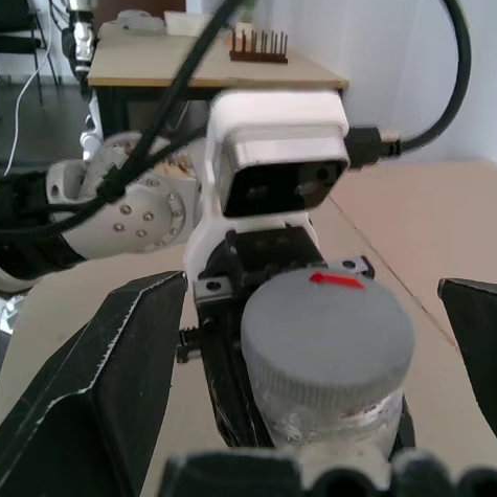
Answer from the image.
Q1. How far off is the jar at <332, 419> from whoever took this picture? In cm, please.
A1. 9.8 cm

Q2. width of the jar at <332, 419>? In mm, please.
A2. 41 mm

